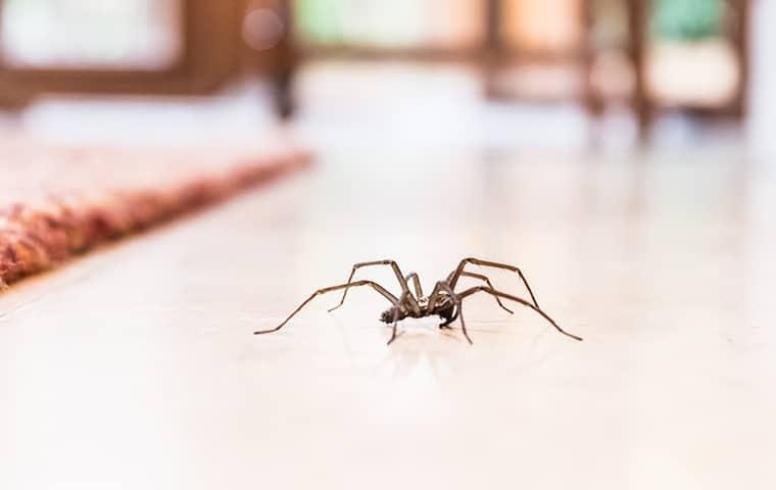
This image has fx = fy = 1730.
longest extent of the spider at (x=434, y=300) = 0.060 metres
